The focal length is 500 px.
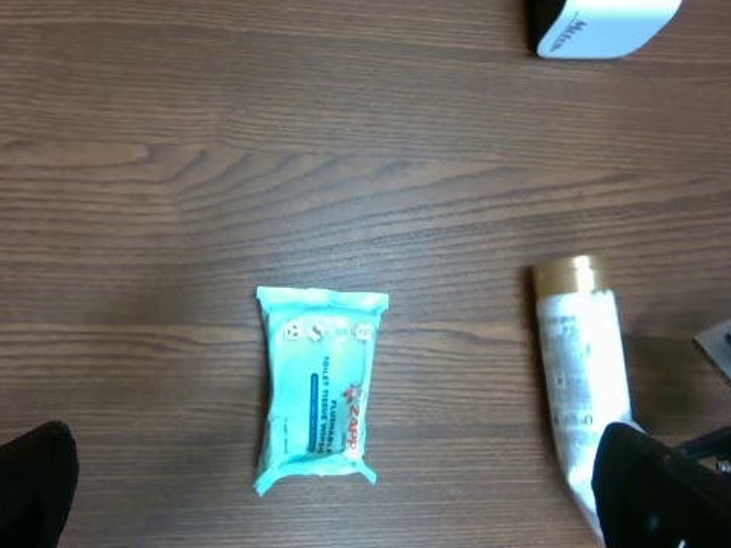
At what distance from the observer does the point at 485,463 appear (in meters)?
0.360

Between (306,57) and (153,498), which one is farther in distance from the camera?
(306,57)

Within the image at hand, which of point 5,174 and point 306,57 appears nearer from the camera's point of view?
point 5,174

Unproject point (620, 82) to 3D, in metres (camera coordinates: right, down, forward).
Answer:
(0.206, -0.155, 0.415)

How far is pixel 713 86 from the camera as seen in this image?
1.424 feet

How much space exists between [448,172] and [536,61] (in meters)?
0.121

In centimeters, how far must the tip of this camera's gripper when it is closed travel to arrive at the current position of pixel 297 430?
22.9

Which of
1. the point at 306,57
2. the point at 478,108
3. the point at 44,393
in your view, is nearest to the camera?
the point at 44,393

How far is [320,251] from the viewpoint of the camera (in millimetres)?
347

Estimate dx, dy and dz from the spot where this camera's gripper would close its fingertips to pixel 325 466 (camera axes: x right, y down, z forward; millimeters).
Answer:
(-17, 86, 212)

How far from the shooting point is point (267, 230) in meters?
0.340

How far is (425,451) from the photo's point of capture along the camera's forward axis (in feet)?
1.151

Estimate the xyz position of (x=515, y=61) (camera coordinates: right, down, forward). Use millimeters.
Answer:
(117, -166, 396)

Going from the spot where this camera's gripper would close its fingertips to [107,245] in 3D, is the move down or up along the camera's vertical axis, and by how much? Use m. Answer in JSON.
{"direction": "up", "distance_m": 0.053}

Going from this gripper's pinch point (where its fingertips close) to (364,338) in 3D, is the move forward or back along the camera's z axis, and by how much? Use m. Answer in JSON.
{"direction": "forward", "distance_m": 0.227}

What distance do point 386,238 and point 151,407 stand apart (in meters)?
0.197

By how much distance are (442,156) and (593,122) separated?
131 mm

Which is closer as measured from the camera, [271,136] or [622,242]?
[271,136]

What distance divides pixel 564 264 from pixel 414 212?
0.351 ft

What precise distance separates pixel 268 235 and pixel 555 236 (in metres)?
0.217

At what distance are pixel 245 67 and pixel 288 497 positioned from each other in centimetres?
30.0

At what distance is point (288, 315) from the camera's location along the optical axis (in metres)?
0.316

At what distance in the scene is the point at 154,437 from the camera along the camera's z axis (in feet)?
1.023

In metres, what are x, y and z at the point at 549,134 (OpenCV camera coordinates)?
(0.142, -0.108, 0.396)

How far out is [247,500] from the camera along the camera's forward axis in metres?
0.321

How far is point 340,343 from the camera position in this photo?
1.048 feet

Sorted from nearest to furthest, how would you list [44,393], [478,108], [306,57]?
[44,393]
[306,57]
[478,108]
